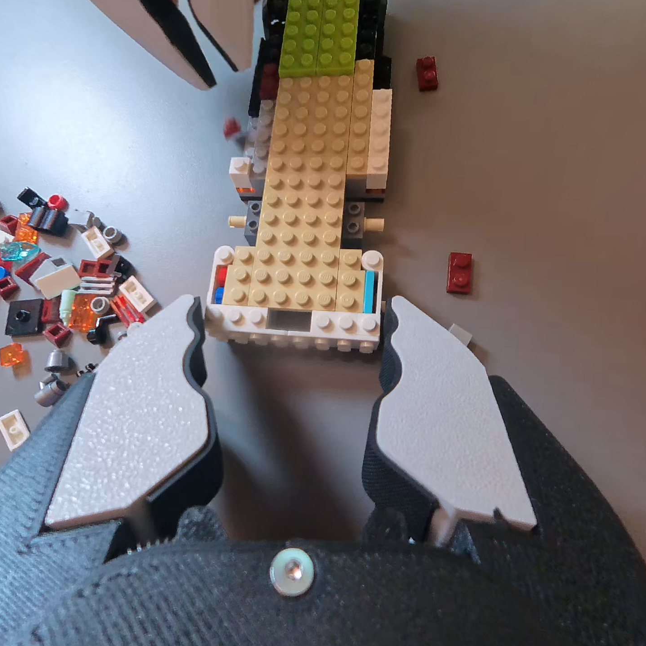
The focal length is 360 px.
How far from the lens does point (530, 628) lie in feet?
0.155

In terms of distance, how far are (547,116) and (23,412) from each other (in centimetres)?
26.0

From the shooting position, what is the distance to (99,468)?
6.4cm

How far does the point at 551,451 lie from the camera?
7.6 cm

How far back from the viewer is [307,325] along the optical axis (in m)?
0.135

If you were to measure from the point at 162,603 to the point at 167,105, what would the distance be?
213 mm

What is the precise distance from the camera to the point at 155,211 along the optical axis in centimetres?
16.8

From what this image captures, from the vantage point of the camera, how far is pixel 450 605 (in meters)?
0.048

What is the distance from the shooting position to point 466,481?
68 millimetres

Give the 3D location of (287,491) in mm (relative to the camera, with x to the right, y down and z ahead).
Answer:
(-14, 62, 133)

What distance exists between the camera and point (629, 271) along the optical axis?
147 mm

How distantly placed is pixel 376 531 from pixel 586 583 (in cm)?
3.0

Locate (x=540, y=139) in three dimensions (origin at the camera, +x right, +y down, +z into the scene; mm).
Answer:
(92, -79, 164)

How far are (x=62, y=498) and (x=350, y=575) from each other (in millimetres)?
49

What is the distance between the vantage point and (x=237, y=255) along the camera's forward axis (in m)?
0.137

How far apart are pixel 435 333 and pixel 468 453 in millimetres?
42

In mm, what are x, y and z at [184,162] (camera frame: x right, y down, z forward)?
(-69, -79, 174)
